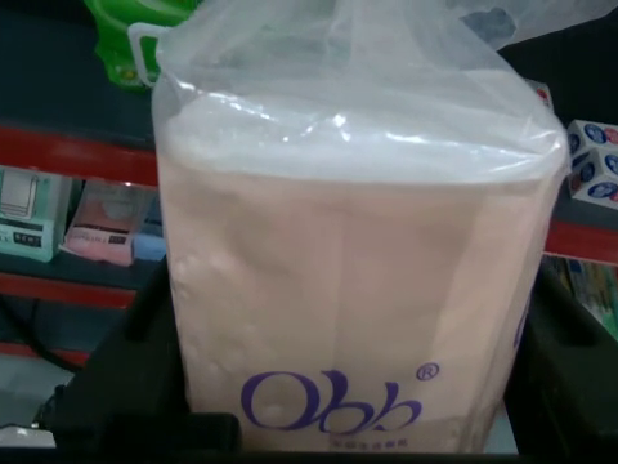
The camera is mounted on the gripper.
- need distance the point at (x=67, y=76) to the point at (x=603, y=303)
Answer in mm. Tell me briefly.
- Somewhere around 999 millimetres.
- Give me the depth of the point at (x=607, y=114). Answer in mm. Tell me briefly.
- Depth: 476 millimetres.
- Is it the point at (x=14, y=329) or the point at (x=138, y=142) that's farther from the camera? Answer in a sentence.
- It would be the point at (x=14, y=329).
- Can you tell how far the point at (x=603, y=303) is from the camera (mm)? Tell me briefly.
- Estimated at 873 millimetres.
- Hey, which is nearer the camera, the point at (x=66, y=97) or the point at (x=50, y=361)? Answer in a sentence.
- The nearer one is the point at (x=66, y=97).
